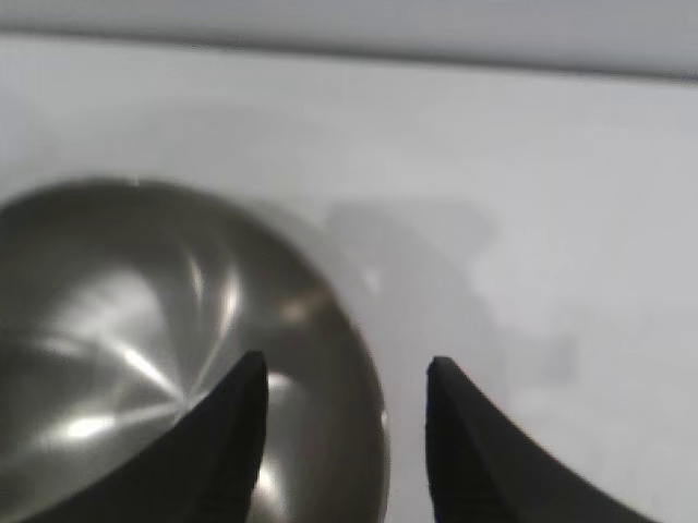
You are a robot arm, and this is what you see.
the surface at column 405, row 178 z-depth: 0.276 m
measured depth of the surface at column 323, row 43: 0.284 m
the surface at column 565, row 221 camera depth: 0.266 m
straight-line distance the surface at column 565, row 221 to the surface at column 405, row 178: 0.079 m
